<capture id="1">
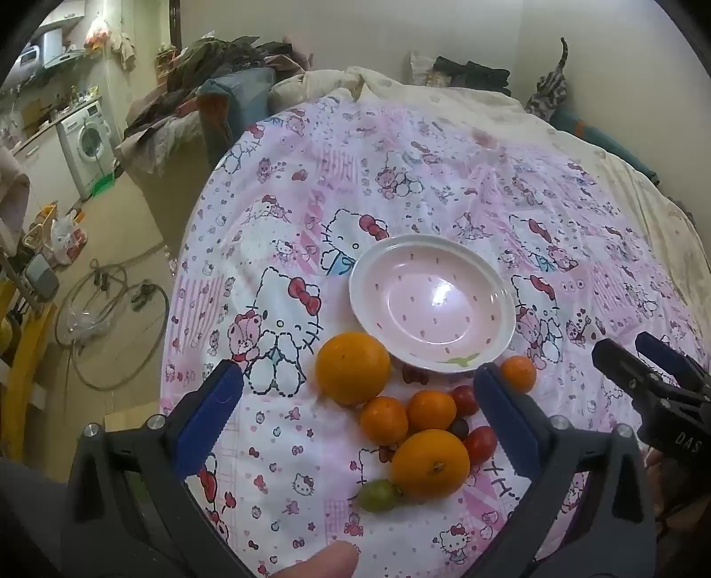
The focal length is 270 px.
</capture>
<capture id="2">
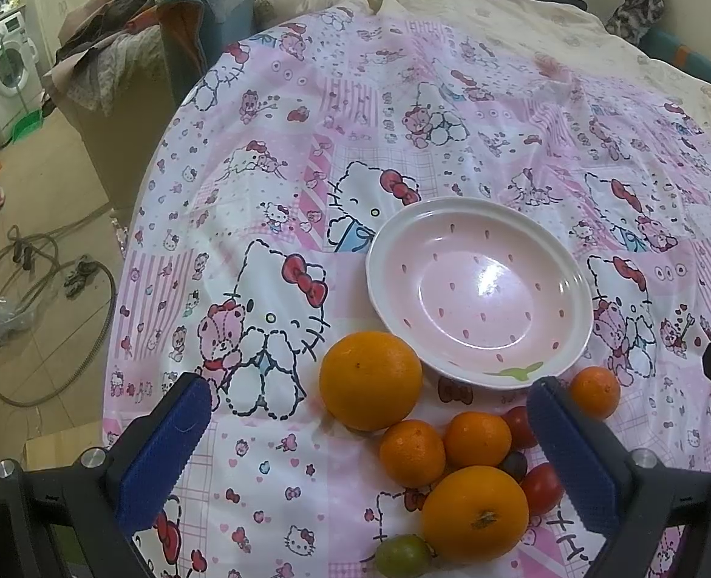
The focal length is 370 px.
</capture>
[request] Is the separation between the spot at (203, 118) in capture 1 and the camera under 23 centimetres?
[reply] nope
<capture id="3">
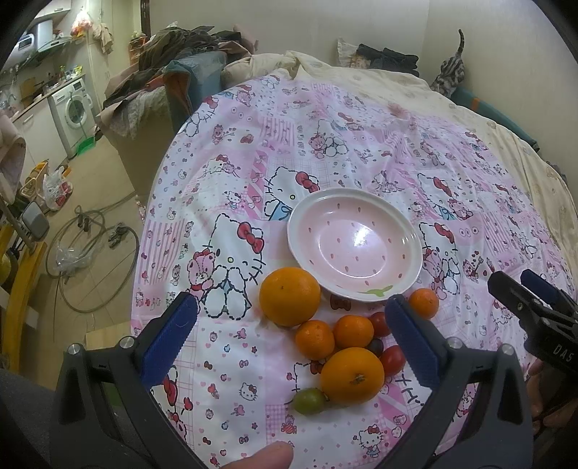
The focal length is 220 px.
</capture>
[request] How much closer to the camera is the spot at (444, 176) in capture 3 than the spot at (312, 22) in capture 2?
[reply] 7.9 centimetres
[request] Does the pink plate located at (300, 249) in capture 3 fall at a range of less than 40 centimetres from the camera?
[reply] yep
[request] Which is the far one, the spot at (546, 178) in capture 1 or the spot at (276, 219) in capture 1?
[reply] the spot at (546, 178) in capture 1
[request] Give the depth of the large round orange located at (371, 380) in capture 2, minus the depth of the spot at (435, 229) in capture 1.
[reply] -18.0 centimetres
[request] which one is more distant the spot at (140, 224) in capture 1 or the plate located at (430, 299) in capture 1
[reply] the spot at (140, 224) in capture 1
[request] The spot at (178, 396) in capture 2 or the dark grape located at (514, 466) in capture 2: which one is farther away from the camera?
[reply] the dark grape located at (514, 466) in capture 2
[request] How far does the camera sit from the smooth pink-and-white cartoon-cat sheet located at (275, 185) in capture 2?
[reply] 34.2 centimetres
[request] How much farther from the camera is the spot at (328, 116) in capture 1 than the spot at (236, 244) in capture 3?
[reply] 31.0 centimetres
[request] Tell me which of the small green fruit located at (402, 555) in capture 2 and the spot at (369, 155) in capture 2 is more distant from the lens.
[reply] the spot at (369, 155) in capture 2
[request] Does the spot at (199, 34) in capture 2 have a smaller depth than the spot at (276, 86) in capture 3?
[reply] yep
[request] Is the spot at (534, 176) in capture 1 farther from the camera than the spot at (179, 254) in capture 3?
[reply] yep
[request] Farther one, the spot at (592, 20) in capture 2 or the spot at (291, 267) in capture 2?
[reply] the spot at (592, 20) in capture 2
